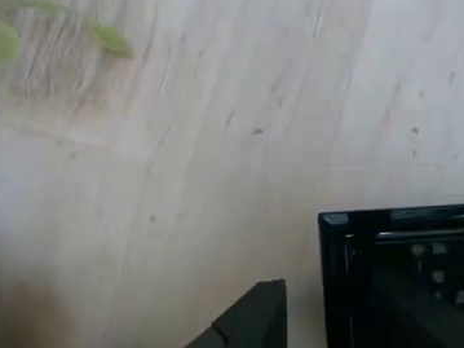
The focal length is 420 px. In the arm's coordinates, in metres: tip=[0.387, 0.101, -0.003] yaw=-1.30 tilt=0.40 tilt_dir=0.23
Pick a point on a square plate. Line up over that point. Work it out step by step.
Square plate: at (450, 286)
Going straight down, the gripper lands at: (324, 285)
Offset right in the picture ≈ 0.029 m
Offset up in the picture ≈ 0.001 m
Picture right, in the arm's axes = (cos(yaw), sin(yaw)) = (cos(-1.30), sin(-1.30)) = (0.267, -0.964)
Picture up, in the arm's axes = (-sin(yaw), cos(yaw)) = (0.964, 0.267)
Move = offset right × picture right + offset up × picture up = 0.029 × (0.267, -0.964) + 0.001 × (0.964, 0.267) = (0.009, -0.028) m
Target = tip + move = (0.387, 0.101) + (0.009, -0.028) = (0.396, 0.073) m
Length of the move = √(0.009² + (-0.028)²) = 0.029 m
Lined up to begin with (within 0.02 m)? 0.029 ≥ 0.02, so no
